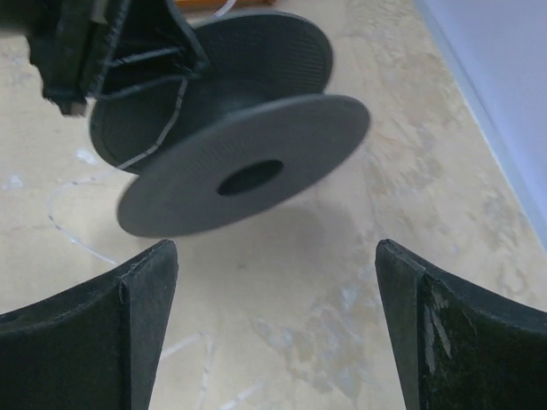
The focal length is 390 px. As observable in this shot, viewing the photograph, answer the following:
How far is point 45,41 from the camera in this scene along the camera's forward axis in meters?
0.154

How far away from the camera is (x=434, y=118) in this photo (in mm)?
468

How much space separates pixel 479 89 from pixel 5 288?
58.0cm

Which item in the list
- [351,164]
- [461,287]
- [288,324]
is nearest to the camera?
[461,287]

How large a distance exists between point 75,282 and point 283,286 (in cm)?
19.0

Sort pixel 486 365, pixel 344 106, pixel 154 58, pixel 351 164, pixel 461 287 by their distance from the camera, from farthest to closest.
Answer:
pixel 351 164, pixel 344 106, pixel 154 58, pixel 461 287, pixel 486 365

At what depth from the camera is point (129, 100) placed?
248 mm

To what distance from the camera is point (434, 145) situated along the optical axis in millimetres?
454

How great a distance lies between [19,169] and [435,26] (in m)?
0.540

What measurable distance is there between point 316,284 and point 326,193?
9.8 cm

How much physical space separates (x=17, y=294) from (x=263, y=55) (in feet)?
0.956

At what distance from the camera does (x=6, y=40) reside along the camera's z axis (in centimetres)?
42.3

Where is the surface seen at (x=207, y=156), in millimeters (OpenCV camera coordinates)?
(-39, -29, 231)

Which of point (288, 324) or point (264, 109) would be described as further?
point (288, 324)

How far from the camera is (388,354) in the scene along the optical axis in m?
0.363

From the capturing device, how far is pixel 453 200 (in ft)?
1.417

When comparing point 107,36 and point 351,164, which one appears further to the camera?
point 351,164

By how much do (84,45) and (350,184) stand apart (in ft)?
1.024

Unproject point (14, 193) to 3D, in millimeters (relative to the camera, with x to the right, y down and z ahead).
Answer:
(-245, -10, 367)

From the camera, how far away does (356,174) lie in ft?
1.398

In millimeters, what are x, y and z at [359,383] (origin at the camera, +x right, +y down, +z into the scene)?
(79, 164, 350)

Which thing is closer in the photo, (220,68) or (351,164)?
(220,68)

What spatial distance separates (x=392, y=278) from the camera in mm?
127
